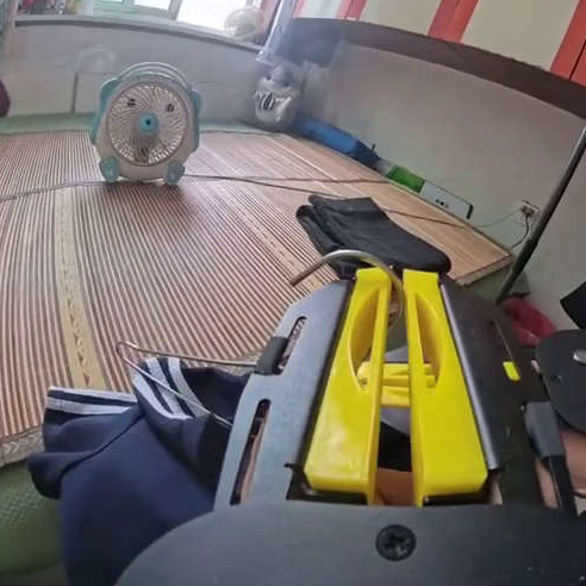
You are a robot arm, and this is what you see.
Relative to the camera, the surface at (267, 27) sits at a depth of 2161 mm.
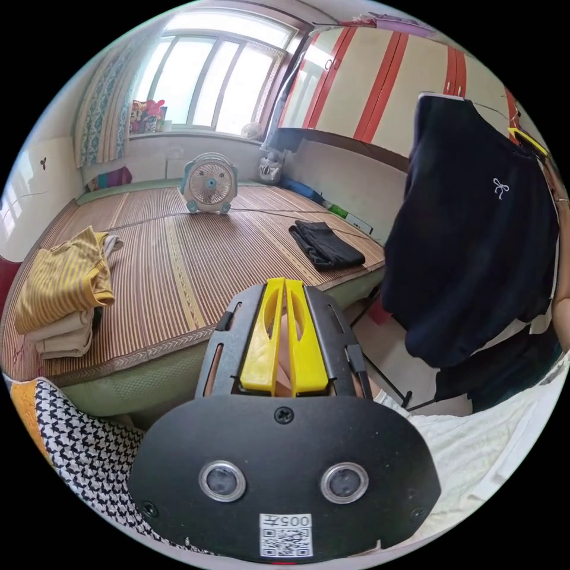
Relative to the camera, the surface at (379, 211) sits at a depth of 1647 mm.
